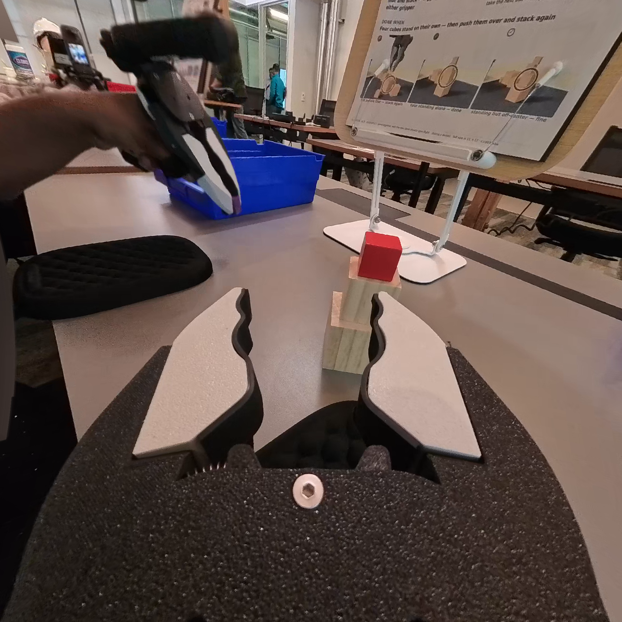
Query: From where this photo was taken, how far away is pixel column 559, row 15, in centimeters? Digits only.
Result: 25.2
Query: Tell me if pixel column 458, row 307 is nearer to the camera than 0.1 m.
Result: No
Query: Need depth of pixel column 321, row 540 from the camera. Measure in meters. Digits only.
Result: 0.043
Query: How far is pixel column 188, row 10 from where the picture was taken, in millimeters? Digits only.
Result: 1004
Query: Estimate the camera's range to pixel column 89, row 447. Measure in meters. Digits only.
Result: 0.060
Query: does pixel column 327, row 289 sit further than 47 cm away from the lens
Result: No
